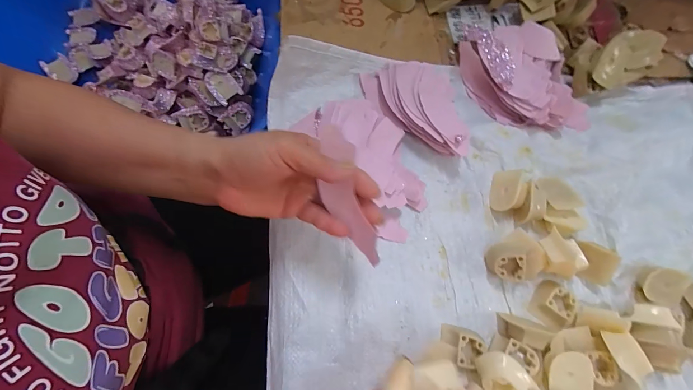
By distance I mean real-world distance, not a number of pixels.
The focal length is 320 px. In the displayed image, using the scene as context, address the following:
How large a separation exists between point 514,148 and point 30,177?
1.509ft

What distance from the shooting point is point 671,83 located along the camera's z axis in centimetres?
46.6

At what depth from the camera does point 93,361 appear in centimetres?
19.6

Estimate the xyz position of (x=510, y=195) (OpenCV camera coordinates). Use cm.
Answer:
(18.9, 0.1, 37.2)

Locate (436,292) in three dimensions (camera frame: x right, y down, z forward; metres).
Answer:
(0.099, 0.107, 0.357)

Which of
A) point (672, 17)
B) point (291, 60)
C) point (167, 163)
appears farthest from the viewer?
point (672, 17)

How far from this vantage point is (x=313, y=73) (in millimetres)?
393

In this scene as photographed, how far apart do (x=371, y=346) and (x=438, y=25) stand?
0.44 m

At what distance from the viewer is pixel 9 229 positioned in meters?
0.18

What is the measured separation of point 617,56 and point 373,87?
0.31m

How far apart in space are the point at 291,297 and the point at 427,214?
0.592 ft

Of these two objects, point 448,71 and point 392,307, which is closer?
point 392,307

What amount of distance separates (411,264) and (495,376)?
12.8cm

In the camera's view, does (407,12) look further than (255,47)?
No

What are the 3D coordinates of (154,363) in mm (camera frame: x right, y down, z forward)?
(-184, 162, 310)

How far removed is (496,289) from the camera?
1.189 feet

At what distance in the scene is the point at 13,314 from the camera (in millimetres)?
170

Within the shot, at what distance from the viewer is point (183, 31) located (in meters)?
0.59

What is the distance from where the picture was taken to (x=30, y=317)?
17.7 cm

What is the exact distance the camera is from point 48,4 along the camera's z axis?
615 mm

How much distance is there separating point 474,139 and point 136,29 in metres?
0.64

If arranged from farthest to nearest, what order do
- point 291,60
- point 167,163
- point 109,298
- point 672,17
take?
1. point 672,17
2. point 291,60
3. point 167,163
4. point 109,298

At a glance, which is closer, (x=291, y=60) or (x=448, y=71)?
(x=291, y=60)
